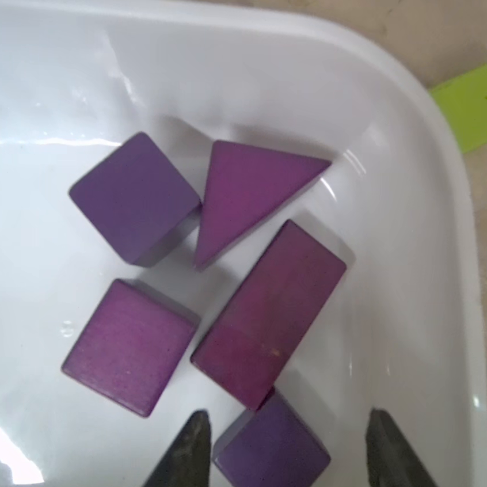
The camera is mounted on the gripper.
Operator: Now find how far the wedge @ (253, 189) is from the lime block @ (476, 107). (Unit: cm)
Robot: 10.7 centimetres.
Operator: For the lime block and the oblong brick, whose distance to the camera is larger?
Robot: The lime block.
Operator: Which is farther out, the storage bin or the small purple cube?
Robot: The small purple cube.
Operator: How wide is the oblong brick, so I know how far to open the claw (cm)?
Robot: 2.9 centimetres.
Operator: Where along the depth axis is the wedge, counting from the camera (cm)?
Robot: 13.2 centimetres.
